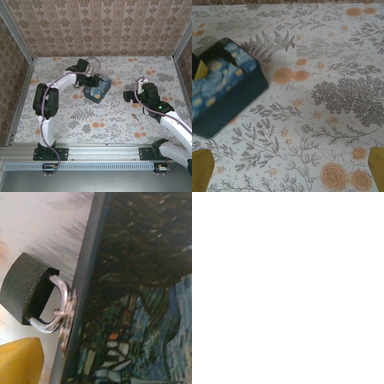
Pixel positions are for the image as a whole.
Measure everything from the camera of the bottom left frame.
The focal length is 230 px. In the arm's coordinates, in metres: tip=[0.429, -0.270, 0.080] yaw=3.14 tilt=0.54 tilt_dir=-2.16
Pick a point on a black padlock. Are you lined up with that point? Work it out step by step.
Black padlock: pixel (26, 288)
Where the gripper would land: (134, 345)
Offset right in the image ~ -0.044 m
Offset up in the image ~ 0.022 m
Image right, in the arm's axes = (cos(yaw), sin(yaw)) = (cos(3.14), sin(3.14)) = (-1.000, 0.002)
Image up, in the arm's axes = (-sin(yaw), cos(yaw)) = (-0.002, -1.000)
Move = offset right * image right + offset up * image up = -0.044 * (-1.000, 0.002) + 0.022 * (-0.002, -1.000) = (0.044, -0.022) m
Goal = tip + move = (0.429, -0.270) + (0.044, -0.022) = (0.473, -0.292) m
Distance to move = sqrt(0.044**2 + (-0.022)**2) = 0.049 m
Lined up (within 0.02 m)? 0.049 >= 0.02, so no
